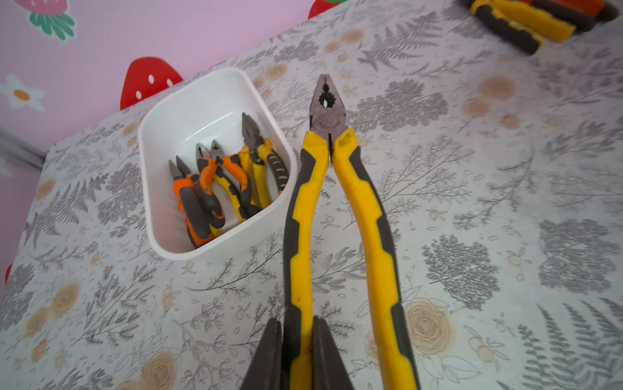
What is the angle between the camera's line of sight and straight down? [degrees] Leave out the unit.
31

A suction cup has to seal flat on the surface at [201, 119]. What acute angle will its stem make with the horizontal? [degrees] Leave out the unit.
19

